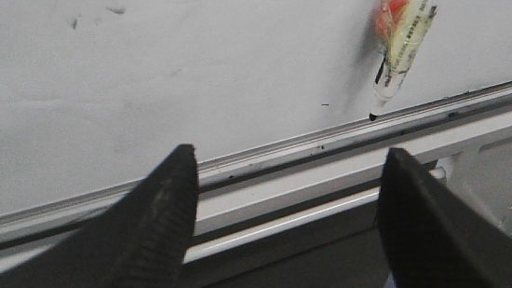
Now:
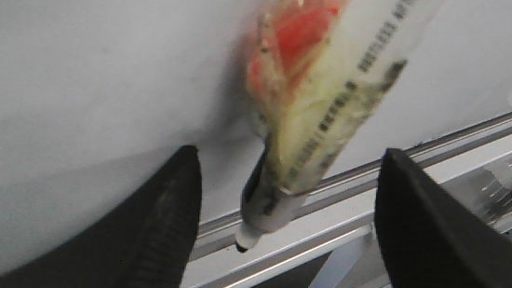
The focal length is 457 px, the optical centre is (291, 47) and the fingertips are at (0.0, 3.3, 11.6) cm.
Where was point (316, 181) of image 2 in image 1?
[406, 64]
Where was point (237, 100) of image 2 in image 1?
[371, 40]
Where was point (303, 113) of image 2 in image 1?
[400, 33]
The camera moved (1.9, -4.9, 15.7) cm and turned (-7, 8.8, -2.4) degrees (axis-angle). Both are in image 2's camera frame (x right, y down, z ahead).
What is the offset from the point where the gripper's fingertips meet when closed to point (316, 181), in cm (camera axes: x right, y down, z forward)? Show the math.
Match in image 1: (406, 64)
Lens distortion: small
Without the rotation = (406, 64) rotated by (7, -8.8, 2.4) degrees = (334, 12)
Shift in y = 12 - 181 = -169 px
Pixels from centre = 12 - 47 = -35 px
Depth = (focal length * move down - pixels from centre * move ahead) / shift = (457 * (-4.9) - (-35) * 15.7) / (-169) = (-2239.3 - (-549.5)) / (-169) = -1689.8 / (-169) = 10.0 cm
Right of the camera = (x - centre x) * depth / focal length = (316 - 291) * 10.0 / 457 = 0.5 cm
Down from the camera = (y - centre y) * depth / focal length = (181 - 47) * 10.0 / 457 = 2.9 cm
From the fingertips = (right, down, depth) - fingertips = (0.5, 2.9, 10.0) - (0.0, 3.3, 11.6) = (0.5, -0.4, -1.6) cm
Would the fingertips close on that exact spot? yes
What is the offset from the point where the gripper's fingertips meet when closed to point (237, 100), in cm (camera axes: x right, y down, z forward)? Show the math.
Match in image 1: (371, 40)
Lens distortion: small
Without the rotation = (371, 40) rotated by (7, -8.8, 2.4) degrees = (302, -14)
Shift in y = -14 - 100 = -114 px
Pixels from centre = -14 - 47 = -61 px
Depth = (focal length * move down - pixels from centre * move ahead) / shift = (457 * (-4.9) - (-61) * 15.7) / (-114) = (-2239.3 - (-957.7)) / (-114) = -1281.6 / (-114) = 11.2 cm
Right of the camera = (x - centre x) * depth / focal length = (237 - 291) * 11.2 / 457 = -1.3 cm
Down from the camera = (y - centre y) * depth / focal length = (100 - 47) * 11.2 / 457 = 1.3 cm
From the fingertips = (right, down, depth) - fingertips = (-1.3, 1.3, 11.2) - (0.0, 3.3, 11.6) = (-1.3, -2.0, -0.4) cm
Would the fingertips close on that exact spot? no
